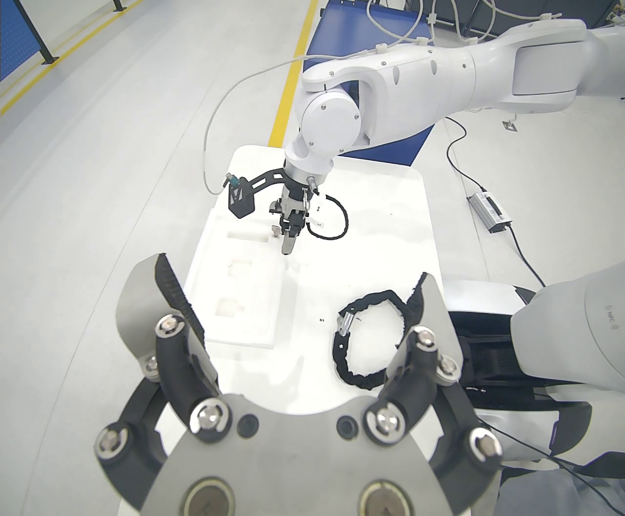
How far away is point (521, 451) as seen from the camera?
0.604 metres

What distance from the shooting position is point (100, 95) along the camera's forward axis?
183.4cm

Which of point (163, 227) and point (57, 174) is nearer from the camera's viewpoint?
point (163, 227)

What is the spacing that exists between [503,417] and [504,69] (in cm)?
86.7

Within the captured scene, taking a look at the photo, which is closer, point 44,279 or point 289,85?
point 44,279

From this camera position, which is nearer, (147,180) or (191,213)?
(191,213)

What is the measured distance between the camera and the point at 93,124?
1660 mm

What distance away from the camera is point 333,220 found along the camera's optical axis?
62.5 cm

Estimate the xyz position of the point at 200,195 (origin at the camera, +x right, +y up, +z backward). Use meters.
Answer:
(-0.593, 0.403, -1.400)

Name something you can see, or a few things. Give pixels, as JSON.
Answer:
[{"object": "chain lock", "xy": [365, 342]}]

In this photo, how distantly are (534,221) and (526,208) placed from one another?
11.0 centimetres

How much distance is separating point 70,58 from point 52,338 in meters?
3.064

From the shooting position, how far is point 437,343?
85 mm

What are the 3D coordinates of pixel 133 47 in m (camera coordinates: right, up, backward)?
(-1.744, 2.263, -2.244)

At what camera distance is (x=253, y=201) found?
38.0 cm

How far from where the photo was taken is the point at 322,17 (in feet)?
2.609

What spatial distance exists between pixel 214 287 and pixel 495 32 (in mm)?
4972

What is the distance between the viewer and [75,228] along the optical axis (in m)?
1.251
